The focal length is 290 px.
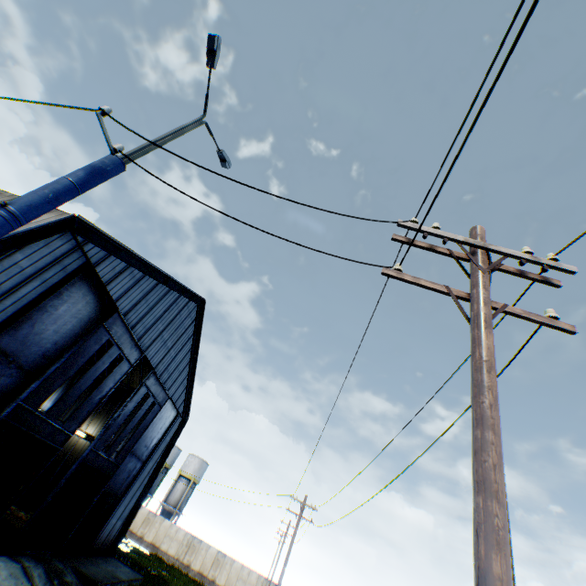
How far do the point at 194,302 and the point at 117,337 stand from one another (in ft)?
23.6

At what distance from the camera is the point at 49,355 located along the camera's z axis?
535 inches

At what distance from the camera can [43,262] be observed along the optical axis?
37.7ft

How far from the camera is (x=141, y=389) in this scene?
20.1 meters

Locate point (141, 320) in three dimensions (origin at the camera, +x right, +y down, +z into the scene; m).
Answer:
(-9.32, 1.66, 18.02)

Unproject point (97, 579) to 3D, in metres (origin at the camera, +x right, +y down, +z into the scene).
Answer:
(-11.58, 16.95, 17.36)

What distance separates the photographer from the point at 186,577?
33.4 m

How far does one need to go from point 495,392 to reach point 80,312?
16.9 metres

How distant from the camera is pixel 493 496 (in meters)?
2.13

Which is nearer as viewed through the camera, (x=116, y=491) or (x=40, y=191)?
(x=40, y=191)

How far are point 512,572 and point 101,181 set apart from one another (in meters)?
5.20

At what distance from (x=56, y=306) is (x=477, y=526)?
53.3 feet

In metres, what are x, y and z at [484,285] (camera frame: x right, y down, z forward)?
(2.38, -0.10, 3.64)

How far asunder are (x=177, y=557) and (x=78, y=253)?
146 feet

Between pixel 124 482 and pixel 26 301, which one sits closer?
pixel 26 301

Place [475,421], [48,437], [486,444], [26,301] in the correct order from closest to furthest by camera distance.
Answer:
[486,444]
[475,421]
[26,301]
[48,437]

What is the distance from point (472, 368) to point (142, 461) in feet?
92.9

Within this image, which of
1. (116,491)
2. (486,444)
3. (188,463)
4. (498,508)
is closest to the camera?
(498,508)

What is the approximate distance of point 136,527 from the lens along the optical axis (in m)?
39.8

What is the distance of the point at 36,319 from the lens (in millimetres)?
12438

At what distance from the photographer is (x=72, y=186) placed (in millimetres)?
3260

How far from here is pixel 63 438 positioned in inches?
596
